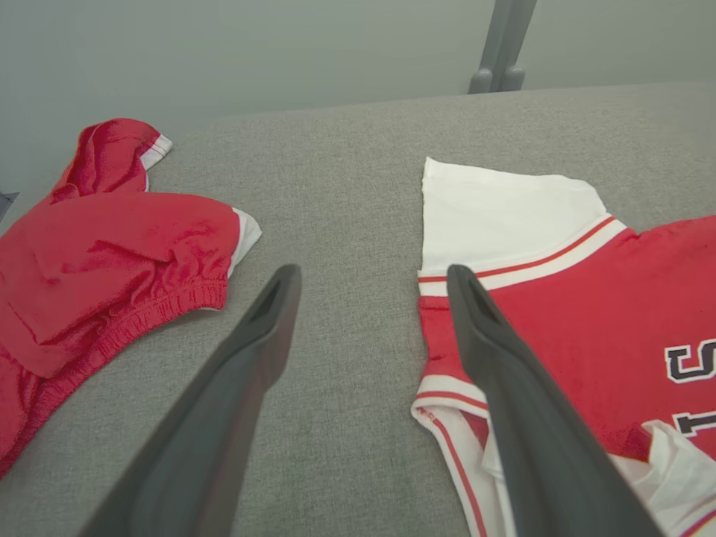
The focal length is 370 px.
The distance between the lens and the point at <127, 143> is 12.1 inches.
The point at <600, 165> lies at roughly 12.3 inches from the camera.
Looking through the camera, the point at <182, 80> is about 23.2 inches away.
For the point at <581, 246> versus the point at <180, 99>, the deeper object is the point at <180, 99>.
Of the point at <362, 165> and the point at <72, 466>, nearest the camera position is the point at <72, 466>.
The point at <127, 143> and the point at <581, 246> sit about 14.7 inches from each other.
